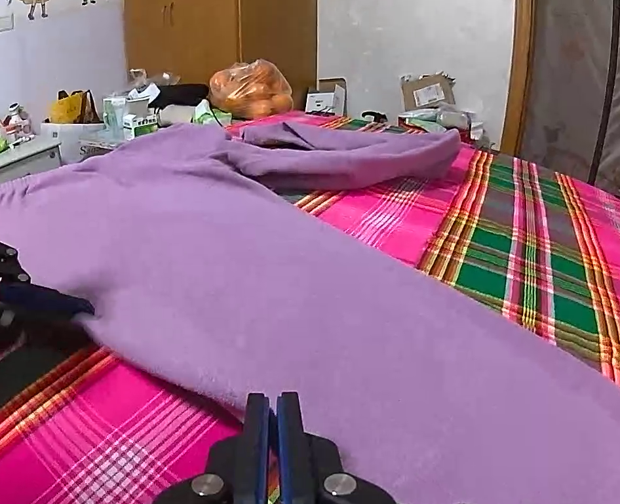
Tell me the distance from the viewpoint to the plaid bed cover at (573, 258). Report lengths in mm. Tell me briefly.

About 321 mm from the camera.

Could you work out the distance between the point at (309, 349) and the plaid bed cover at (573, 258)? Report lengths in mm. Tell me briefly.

Looks like 283 mm.

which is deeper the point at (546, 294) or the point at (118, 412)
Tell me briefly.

That would be the point at (546, 294).

